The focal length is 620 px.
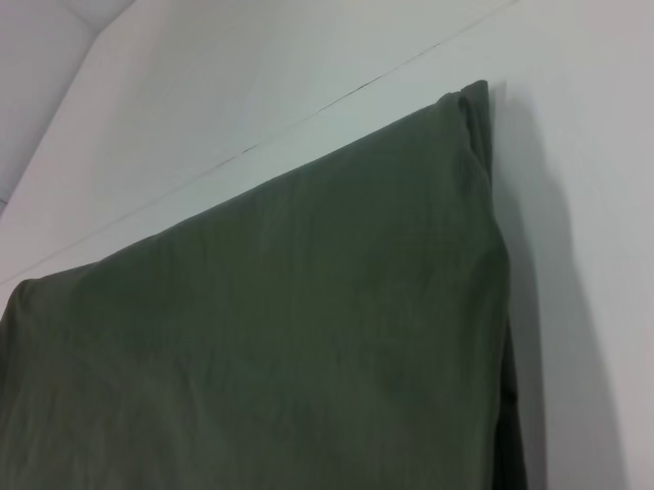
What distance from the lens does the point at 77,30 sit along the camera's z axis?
1177mm

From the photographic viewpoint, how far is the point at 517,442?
0.709ft

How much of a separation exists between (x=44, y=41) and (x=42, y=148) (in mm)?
225

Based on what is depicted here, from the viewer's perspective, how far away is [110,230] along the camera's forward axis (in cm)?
60.7

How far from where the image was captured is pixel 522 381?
0.758ft

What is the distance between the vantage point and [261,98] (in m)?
0.540

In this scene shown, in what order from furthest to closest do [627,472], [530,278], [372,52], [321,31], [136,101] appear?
1. [136,101]
2. [321,31]
3. [372,52]
4. [530,278]
5. [627,472]

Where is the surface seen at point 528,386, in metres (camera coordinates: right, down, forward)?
(0.072, 0.050, 0.228)

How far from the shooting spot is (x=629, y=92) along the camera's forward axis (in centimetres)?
27.0

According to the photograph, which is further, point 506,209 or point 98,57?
point 98,57

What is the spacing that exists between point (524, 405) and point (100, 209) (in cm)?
55.1

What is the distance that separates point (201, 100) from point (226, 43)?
0.091m

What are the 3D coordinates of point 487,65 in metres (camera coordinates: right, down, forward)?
(0.087, -0.102, 0.347)

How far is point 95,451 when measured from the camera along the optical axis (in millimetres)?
390

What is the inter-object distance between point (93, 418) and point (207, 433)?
0.130 meters

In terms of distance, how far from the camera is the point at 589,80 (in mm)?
290

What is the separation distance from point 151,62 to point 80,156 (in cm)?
16.3

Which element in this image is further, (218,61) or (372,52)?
(218,61)

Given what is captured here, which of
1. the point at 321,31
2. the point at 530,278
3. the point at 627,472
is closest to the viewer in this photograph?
the point at 627,472

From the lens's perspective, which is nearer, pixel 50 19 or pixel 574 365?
pixel 574 365

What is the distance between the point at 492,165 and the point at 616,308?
10.0 cm

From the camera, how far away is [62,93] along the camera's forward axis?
1.132 meters

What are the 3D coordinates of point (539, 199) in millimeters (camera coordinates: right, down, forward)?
(90, -22, 271)
